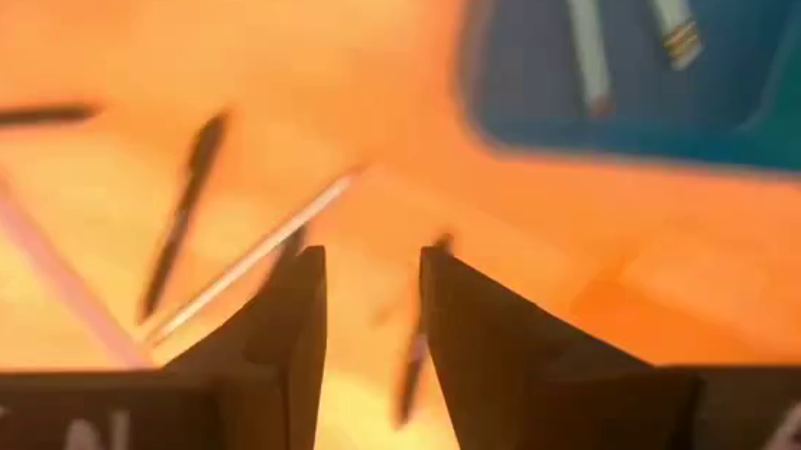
In the gripper's frame, the blue bin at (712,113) sits relative to its pointing line, up or down, at 0.6 centimetres up.
The axial distance from the jaws to the blue bin is 15.5 centimetres.
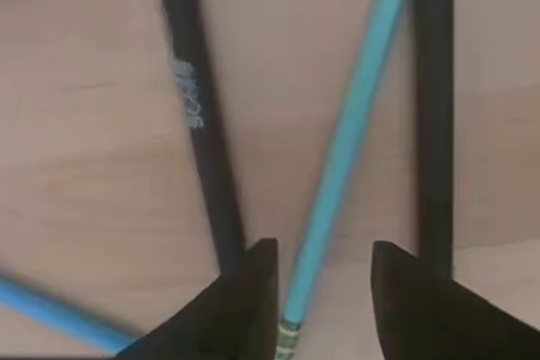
In the gripper's frame, the light blue pencil at (356,121) sits relative to its pointing line, up or down, at 2.3 centimetres up.
The axial distance from the jaws to the light blue pencil at (356,121) is 3.7 centimetres.
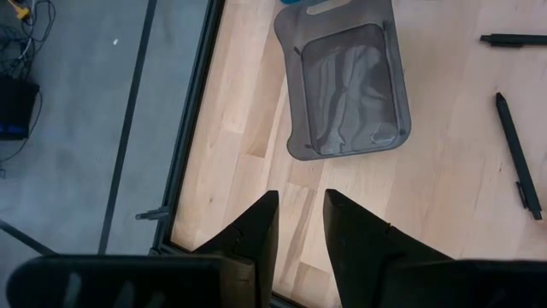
The axial distance from the jaws to the black pen at (525,185) is 17.8 centimetres.
